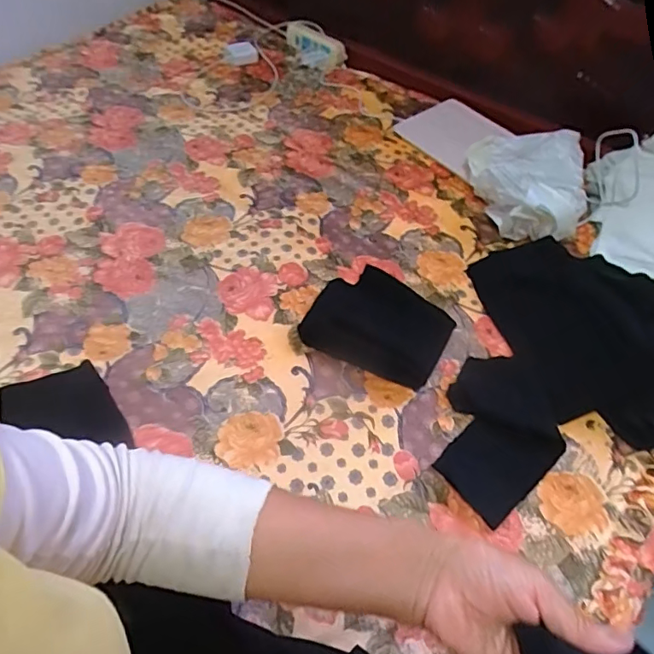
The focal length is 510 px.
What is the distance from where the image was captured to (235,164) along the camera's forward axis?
0.977 metres

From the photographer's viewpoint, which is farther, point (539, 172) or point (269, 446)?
point (539, 172)

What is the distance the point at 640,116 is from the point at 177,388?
99.7 centimetres

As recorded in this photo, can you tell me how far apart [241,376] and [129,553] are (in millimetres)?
370

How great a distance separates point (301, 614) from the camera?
0.515 meters

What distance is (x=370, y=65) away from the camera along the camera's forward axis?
1247 mm

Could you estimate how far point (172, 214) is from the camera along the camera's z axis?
893mm

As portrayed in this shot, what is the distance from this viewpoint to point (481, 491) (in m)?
0.583

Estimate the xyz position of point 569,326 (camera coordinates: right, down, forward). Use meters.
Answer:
(0.332, -0.001, 0.701)

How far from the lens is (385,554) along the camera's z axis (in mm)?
317

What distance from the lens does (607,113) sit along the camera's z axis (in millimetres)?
1026

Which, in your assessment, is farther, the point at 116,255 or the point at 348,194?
the point at 348,194

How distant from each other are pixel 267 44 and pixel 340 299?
3.048 feet

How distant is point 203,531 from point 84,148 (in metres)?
0.945

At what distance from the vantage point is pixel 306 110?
3.714 feet

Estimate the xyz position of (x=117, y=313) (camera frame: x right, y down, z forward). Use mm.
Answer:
(-303, -19, 743)

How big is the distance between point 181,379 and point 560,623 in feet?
1.681

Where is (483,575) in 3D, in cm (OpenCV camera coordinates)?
(9.2, 14.6, 30.1)

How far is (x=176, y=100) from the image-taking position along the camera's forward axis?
3.737 ft

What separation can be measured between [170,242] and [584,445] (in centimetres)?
67.6

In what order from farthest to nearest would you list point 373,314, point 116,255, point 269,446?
point 116,255 → point 373,314 → point 269,446

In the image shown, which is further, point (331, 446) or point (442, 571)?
point (331, 446)

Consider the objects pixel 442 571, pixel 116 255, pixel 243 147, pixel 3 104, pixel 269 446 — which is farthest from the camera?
pixel 3 104
